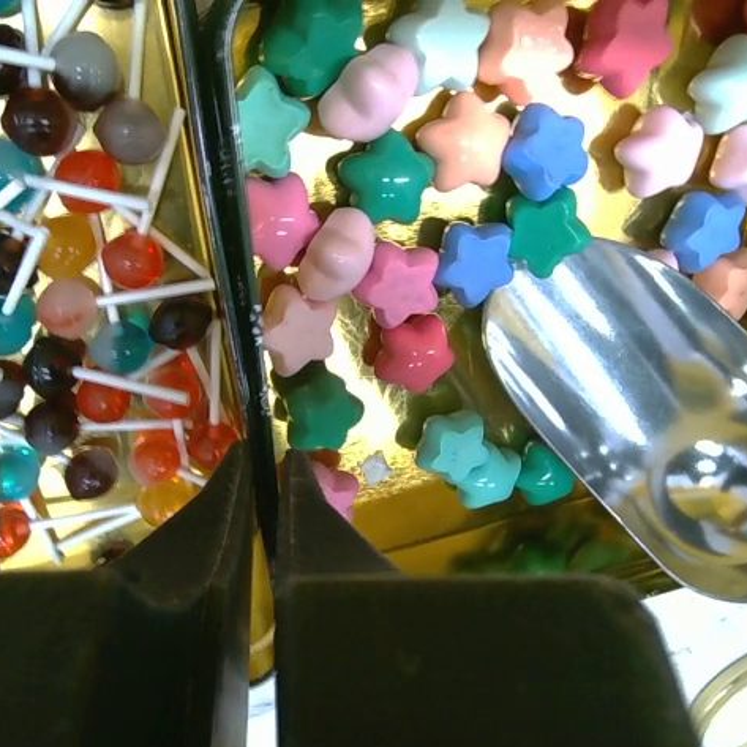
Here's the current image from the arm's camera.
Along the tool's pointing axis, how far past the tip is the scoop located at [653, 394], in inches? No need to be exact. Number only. 1
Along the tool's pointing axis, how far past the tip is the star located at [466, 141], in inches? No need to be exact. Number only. 2
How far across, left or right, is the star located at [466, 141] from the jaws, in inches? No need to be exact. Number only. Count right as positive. 2
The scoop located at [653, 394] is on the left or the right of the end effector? right
